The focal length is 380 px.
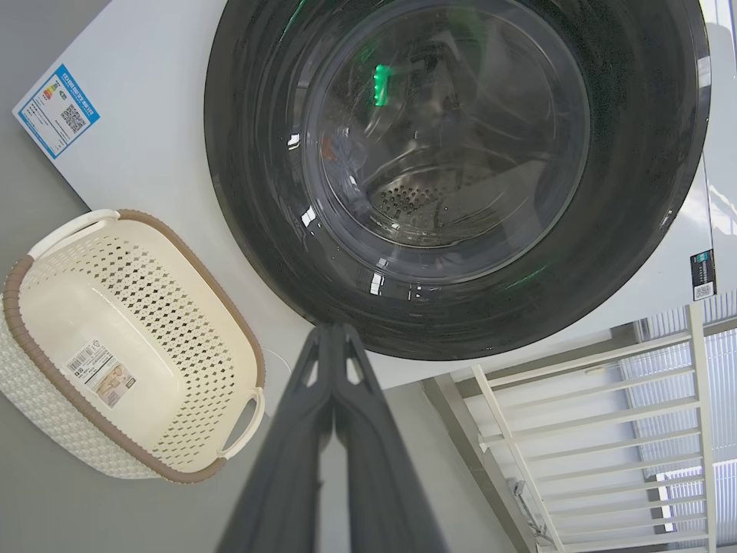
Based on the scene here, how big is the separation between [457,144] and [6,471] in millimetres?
545

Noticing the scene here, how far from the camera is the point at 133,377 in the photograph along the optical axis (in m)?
0.460

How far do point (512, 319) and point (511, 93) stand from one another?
238 mm

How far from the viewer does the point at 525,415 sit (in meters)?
1.565

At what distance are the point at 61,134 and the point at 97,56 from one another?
11.5cm

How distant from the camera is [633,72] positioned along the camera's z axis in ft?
1.018

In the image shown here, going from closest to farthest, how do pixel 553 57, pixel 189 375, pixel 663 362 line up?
pixel 553 57 → pixel 189 375 → pixel 663 362

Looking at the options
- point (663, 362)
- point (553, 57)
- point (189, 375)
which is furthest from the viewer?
point (663, 362)

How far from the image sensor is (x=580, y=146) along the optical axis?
1.223 feet

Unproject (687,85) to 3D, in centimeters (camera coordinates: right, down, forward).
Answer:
(25.3, -15.2, 29.8)

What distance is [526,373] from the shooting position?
146.9 cm

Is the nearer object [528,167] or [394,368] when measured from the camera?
[528,167]

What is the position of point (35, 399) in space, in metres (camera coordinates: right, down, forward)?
(-0.289, 0.107, 0.299)

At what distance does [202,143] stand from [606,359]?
4.910 ft

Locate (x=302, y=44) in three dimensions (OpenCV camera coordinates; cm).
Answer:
(-6.2, -21.7, 33.8)

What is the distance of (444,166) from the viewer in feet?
1.377

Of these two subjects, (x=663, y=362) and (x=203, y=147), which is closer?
(x=203, y=147)

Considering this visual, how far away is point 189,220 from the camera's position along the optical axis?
45.5 cm

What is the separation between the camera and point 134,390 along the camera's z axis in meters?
0.456

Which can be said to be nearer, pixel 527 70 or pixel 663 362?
pixel 527 70

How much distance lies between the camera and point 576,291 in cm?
40.0

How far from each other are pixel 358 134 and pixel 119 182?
0.303 metres

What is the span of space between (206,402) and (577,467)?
1.604 m
